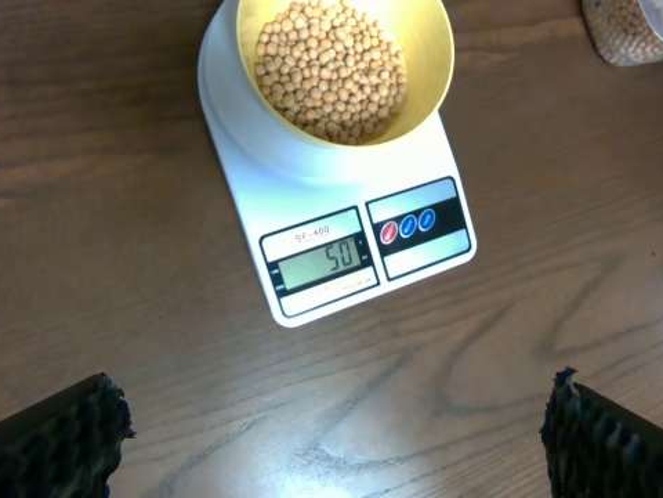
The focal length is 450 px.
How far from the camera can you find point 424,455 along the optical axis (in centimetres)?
31.4

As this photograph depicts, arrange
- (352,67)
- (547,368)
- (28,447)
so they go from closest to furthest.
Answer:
(28,447), (352,67), (547,368)

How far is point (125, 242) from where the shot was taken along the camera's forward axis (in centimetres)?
28.3

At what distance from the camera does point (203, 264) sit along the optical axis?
11.51 inches

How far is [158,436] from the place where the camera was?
0.279 metres

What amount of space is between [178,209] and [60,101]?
3.85 inches

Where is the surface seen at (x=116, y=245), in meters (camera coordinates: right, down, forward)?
(-0.134, -0.002, 0.282)

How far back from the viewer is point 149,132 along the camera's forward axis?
291 mm

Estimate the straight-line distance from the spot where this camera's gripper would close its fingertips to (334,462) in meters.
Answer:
0.233

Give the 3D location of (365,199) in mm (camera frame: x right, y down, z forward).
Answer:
(22, -32, 295)

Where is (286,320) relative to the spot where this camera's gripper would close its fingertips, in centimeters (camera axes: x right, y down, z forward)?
(-2.9, 1.1, 19.0)

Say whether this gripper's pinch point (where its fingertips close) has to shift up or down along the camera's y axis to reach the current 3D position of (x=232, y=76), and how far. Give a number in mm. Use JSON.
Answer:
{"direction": "up", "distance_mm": 124}

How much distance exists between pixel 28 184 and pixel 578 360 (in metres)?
0.404

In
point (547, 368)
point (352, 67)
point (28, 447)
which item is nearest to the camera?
point (28, 447)

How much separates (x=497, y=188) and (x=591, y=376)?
0.166 m

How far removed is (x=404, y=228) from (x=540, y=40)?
0.205m

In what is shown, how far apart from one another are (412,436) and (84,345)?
223 millimetres

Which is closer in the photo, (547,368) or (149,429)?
(149,429)

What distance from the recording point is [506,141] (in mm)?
346

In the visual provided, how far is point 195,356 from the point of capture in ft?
0.942

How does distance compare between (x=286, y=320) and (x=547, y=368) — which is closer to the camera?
(x=286, y=320)

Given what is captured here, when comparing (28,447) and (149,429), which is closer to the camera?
(28,447)

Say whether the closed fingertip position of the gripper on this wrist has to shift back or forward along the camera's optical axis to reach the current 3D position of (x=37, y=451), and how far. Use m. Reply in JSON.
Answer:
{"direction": "back", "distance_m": 0.023}

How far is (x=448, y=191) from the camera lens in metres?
0.309

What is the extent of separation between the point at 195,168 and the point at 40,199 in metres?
0.094

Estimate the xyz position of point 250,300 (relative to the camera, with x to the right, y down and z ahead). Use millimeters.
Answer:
(-53, 34, 297)

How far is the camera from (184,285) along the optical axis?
0.947 feet
